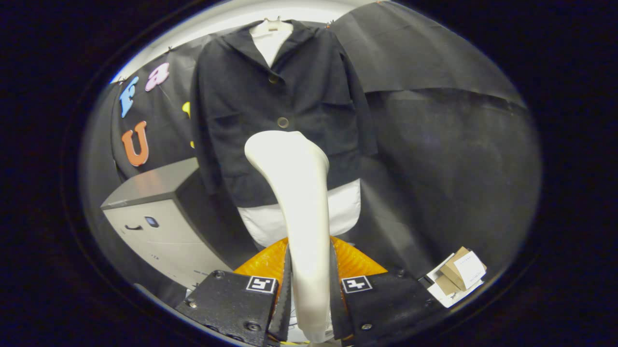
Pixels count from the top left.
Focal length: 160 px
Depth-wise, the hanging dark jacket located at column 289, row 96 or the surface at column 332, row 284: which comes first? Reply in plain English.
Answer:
The surface at column 332, row 284 is in front.
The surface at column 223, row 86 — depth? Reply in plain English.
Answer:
Estimated at 23.7 cm.
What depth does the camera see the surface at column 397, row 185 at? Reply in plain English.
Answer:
Approximately 64.5 cm.
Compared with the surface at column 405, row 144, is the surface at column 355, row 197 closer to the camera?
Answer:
Yes.
